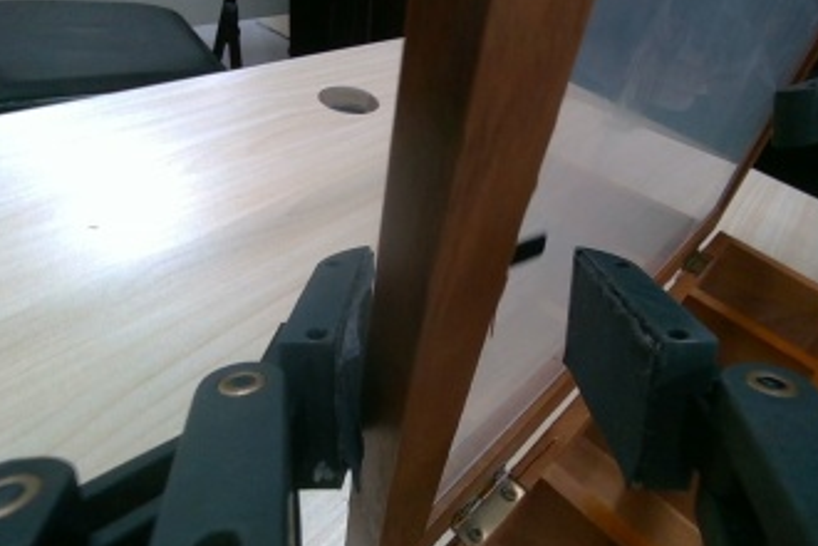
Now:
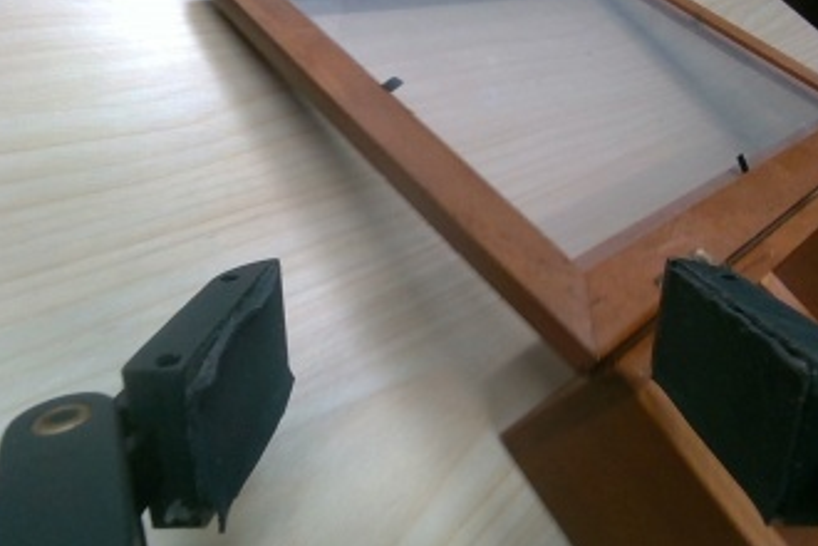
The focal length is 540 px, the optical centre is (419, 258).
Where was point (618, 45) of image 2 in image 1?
hidden
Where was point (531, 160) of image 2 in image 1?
hidden
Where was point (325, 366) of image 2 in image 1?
out of view
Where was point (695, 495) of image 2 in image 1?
on the gripper
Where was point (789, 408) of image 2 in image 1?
on the gripper
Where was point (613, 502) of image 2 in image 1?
out of view
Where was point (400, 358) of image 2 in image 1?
out of view
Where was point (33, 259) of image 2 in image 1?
out of view
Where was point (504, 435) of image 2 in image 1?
out of view
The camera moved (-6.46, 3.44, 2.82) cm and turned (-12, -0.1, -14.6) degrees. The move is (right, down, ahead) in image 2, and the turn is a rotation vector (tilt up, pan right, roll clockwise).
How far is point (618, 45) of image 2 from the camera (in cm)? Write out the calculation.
Same point in image 1: hidden, so can't triangulate
Depth by eye ≈ 30.5 cm
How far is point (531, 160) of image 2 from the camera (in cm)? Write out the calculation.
Same point in image 1: hidden, so can't triangulate
Depth by eye ≈ 21.9 cm
